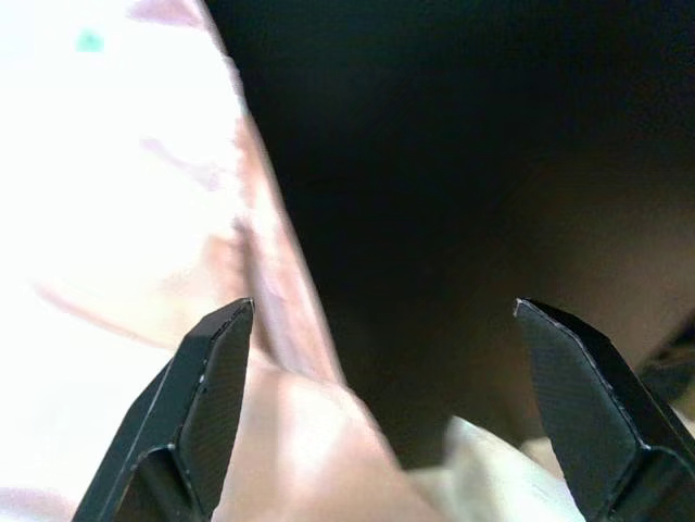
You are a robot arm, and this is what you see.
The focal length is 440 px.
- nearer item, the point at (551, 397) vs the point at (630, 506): the point at (630, 506)
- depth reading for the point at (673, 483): 0.067 meters
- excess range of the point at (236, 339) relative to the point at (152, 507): 0.030 meters
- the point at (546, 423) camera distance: 0.097 meters
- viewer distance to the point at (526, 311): 0.110 meters
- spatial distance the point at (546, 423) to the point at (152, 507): 0.080 meters
